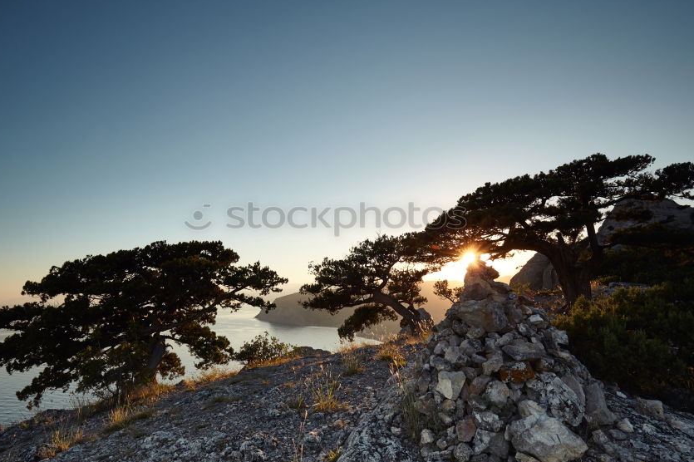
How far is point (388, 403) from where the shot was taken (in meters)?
6.51

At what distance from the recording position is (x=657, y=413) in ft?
19.0

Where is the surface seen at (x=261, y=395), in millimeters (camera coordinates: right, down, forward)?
(-2327, 4399, 8944)

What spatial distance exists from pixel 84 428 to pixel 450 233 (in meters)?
15.6

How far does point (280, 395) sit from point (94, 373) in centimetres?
677

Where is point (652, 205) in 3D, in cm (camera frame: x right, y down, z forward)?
(2572, -216, 3014)

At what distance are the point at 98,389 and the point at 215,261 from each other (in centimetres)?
751

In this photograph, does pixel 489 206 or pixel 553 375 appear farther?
pixel 489 206

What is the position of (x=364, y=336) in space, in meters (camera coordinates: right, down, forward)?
(1.13, 7.46, 24.05)

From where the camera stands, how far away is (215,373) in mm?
13054

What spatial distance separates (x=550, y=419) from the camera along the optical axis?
15.7 feet

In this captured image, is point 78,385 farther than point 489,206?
No

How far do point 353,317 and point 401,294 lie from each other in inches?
141

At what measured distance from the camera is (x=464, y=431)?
5.00m

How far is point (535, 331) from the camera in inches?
245

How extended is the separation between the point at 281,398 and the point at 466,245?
40.7 feet

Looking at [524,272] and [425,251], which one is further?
[524,272]

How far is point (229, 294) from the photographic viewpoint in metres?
17.6

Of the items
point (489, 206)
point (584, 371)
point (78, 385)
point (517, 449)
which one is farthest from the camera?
point (489, 206)

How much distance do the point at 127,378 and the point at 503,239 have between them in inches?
675

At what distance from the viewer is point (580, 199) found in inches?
671

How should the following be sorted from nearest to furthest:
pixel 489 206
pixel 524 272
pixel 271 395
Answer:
pixel 271 395
pixel 489 206
pixel 524 272

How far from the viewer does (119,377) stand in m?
10.9
